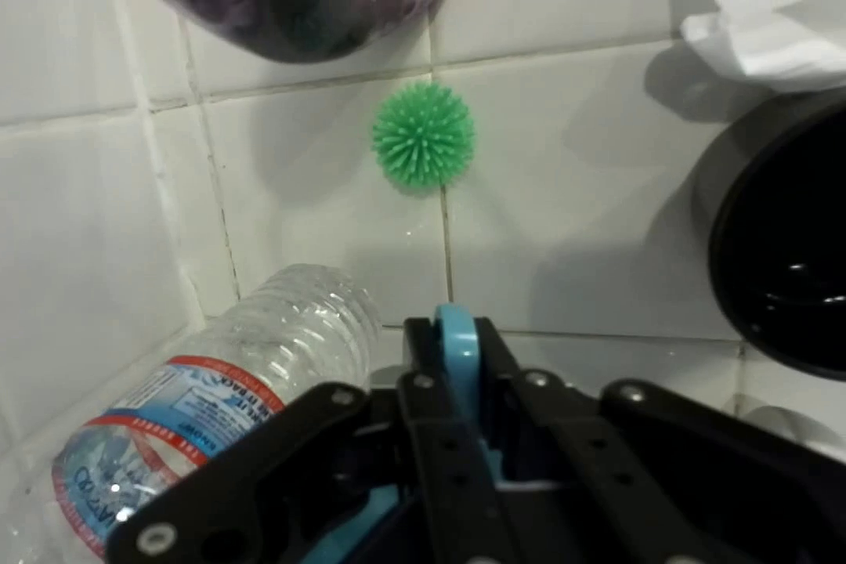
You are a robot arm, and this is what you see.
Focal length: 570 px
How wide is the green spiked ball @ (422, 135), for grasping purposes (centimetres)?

3.9 centimetres

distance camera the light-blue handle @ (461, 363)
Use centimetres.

15.0 centimetres

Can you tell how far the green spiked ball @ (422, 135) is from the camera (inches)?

8.2 inches

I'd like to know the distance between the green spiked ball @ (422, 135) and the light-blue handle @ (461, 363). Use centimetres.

9.4 centimetres

